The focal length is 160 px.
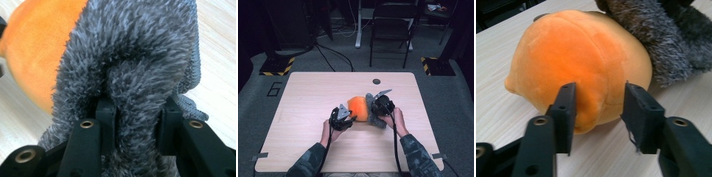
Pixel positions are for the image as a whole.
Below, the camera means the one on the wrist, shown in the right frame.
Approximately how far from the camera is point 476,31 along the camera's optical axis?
5.298ft

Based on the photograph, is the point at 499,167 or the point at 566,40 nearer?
the point at 499,167

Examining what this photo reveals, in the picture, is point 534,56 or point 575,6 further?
point 575,6

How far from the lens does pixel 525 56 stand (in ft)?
0.41

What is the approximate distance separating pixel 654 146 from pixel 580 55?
7.0 cm

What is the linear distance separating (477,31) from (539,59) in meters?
2.01

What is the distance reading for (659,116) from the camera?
0.07 m

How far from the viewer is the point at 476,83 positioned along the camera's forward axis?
237 millimetres

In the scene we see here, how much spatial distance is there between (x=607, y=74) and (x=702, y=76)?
17.0cm

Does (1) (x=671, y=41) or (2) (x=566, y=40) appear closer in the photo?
(2) (x=566, y=40)

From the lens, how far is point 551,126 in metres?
0.07

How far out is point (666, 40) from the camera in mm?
155

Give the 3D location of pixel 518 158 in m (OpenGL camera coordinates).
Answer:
(-0.024, -0.022, -0.049)

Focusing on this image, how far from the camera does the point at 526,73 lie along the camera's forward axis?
124mm

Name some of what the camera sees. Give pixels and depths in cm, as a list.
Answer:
- round orange plush ball (578, 63): 10.7 cm

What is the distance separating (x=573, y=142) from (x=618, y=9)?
0.468ft

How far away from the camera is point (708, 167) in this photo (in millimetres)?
48

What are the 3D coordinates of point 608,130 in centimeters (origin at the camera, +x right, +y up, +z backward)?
(1.5, -4.6, -17.5)
